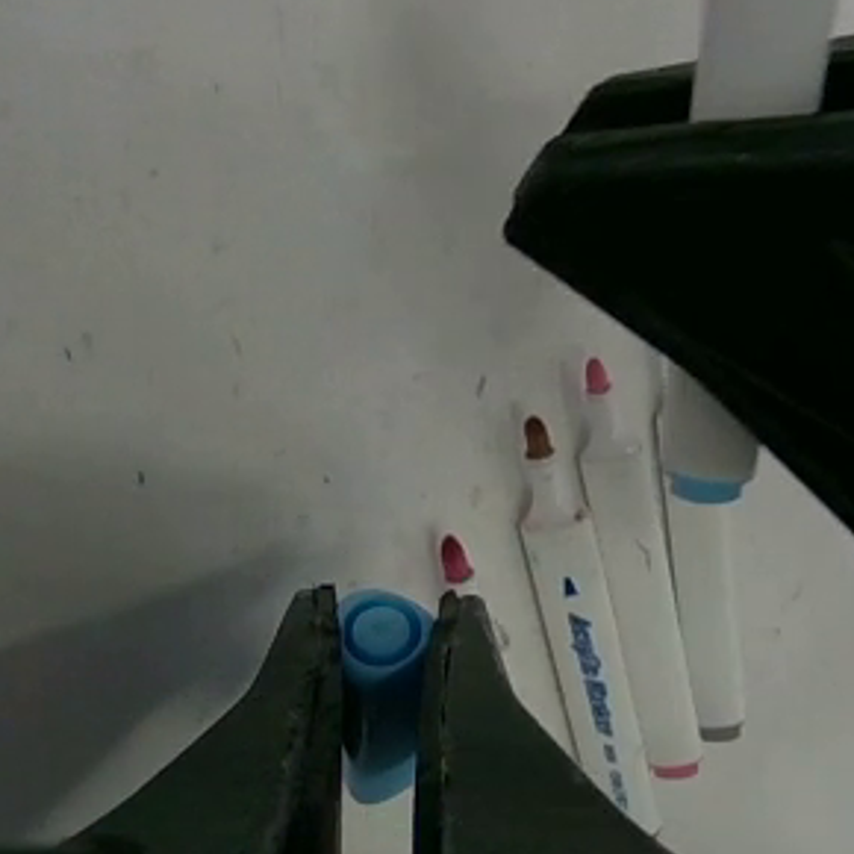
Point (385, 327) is 0 cm above the table.
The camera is 11 cm above the table.
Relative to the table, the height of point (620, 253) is 5 cm.
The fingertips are 2 cm off the table.
